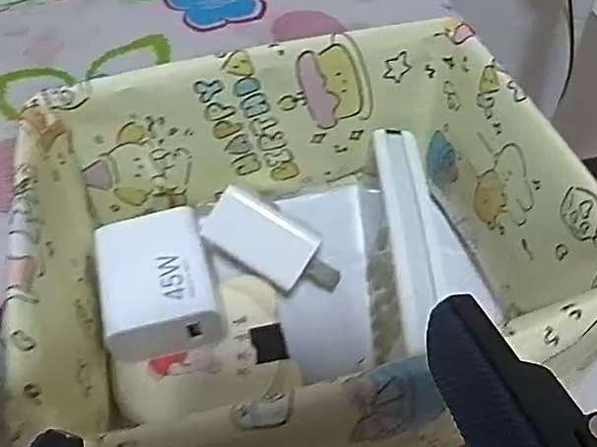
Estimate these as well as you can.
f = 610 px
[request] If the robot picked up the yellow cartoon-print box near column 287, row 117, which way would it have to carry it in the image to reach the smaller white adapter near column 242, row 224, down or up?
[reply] down
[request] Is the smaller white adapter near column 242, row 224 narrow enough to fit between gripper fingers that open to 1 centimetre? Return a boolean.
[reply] false
